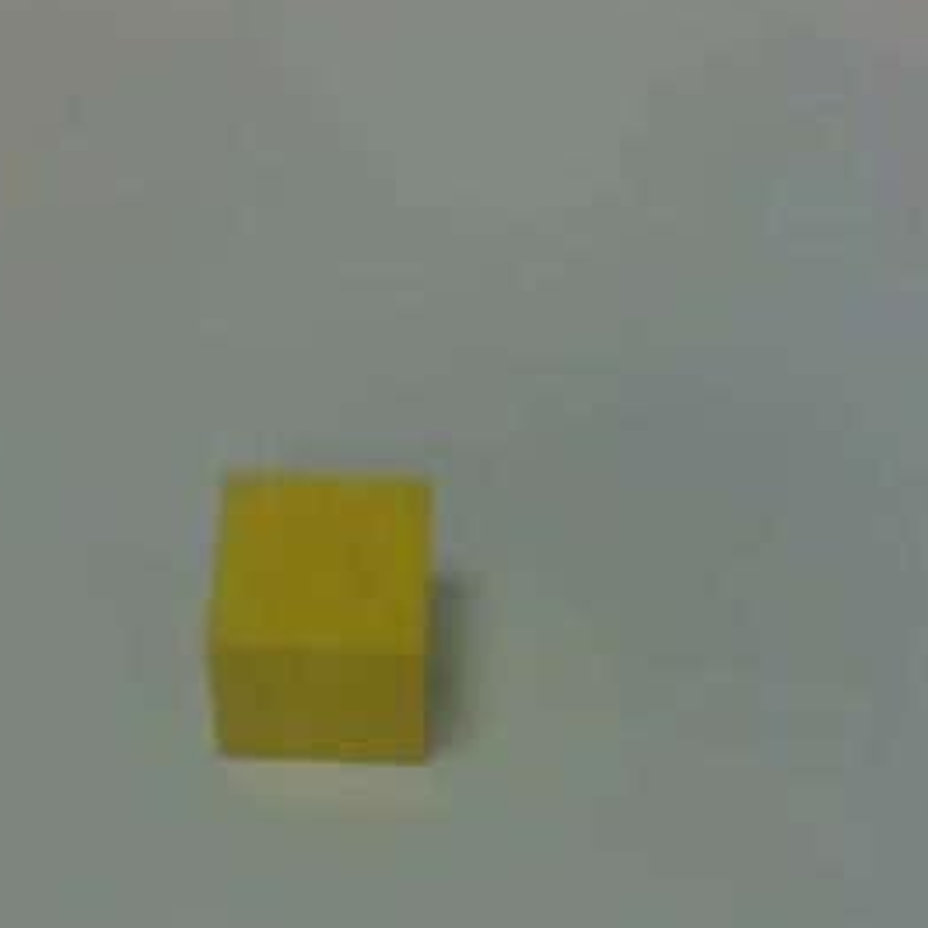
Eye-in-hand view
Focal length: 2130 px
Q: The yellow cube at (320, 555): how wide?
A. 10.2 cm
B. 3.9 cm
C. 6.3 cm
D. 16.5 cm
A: B
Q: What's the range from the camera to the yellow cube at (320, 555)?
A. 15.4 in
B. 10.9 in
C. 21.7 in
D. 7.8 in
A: A
